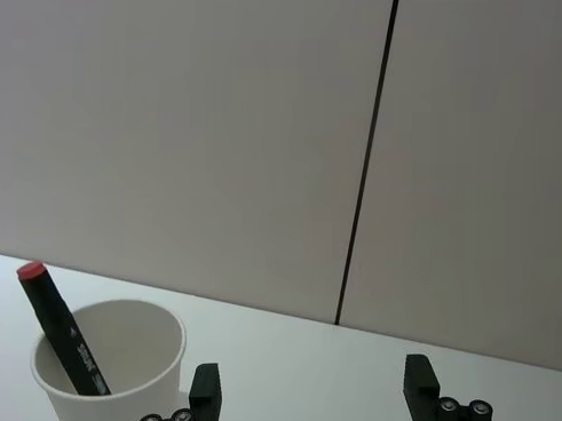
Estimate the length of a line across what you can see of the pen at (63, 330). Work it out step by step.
Actual size ≈ 1.8 cm
Opposite edges: (47, 339), (75, 325)
Size in pixels = √((75 - 47)² + (339 - 325)²) = 31 px
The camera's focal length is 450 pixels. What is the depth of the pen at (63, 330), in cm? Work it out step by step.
Distance from the camera = focal length × actual size / size in pixels = 450 × 1.8 / 31 = 26.1 cm
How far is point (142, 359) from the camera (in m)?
0.331
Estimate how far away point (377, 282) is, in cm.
44.6
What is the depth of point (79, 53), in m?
0.386
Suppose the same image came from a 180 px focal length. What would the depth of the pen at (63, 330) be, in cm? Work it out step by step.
Distance from the camera = focal length × actual size / size in pixels = 180 × 1.8 / 31 = 10.5 cm
